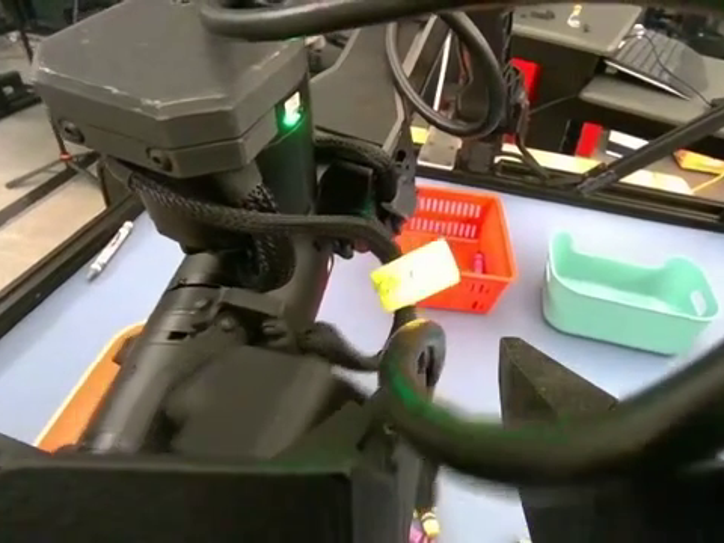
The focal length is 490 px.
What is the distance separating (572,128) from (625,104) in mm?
106

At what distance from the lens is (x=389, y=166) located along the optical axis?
0.21 meters

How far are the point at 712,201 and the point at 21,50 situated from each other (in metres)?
3.63

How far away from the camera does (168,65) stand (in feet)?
0.42

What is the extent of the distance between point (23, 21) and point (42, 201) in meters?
1.81

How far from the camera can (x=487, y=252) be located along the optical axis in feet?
1.69

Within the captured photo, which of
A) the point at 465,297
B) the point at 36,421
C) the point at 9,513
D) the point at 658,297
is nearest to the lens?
the point at 9,513

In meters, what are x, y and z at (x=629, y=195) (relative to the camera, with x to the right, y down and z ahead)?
(0.382, -0.109, 0.664)

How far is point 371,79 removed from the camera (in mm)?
236

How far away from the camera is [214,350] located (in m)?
0.15

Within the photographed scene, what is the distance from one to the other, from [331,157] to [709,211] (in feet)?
2.20

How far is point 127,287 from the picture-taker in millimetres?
461

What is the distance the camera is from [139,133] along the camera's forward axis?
0.12m

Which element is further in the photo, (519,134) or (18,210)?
(18,210)

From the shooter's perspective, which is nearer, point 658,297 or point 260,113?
point 260,113

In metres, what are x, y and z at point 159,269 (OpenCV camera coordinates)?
(-0.192, -0.002, 0.484)

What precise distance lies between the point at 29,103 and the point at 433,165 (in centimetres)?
286.6

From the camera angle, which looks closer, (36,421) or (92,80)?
(92,80)

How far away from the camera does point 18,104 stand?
269.9 centimetres

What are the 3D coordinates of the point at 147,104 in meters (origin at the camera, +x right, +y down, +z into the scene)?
(-0.050, -0.039, 0.120)

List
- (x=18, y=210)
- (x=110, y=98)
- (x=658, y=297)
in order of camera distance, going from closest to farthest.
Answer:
(x=110, y=98) < (x=658, y=297) < (x=18, y=210)

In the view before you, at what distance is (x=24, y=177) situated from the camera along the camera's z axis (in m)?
2.19

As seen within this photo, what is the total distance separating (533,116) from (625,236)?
458mm
